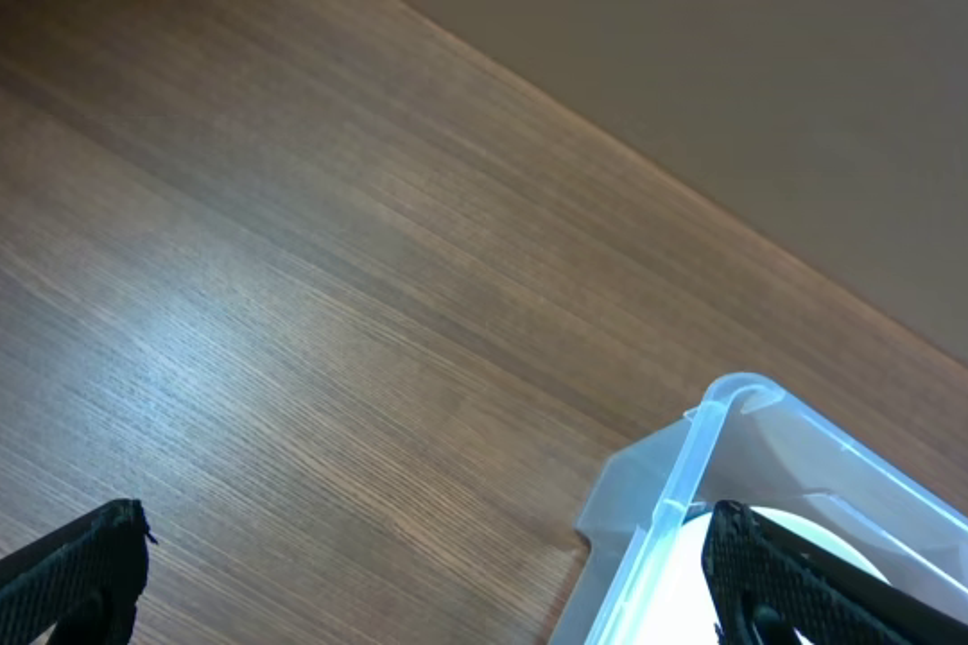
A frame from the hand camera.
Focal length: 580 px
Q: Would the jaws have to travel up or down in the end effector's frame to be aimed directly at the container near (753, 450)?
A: down
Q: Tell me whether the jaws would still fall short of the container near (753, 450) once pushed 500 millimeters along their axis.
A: no
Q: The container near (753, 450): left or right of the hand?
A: right
